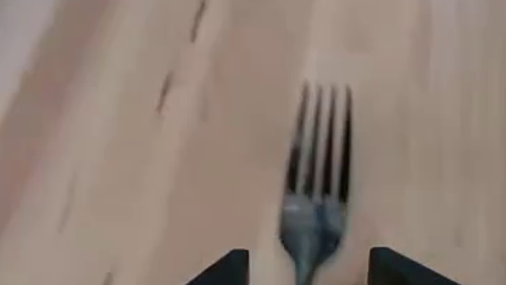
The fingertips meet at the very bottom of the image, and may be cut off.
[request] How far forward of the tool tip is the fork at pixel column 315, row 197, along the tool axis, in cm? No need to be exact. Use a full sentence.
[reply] Ignoring sideways offset, the fork at pixel column 315, row 197 is ahead of the fingertips along the gripper's pointing direction by 7 centimeters.
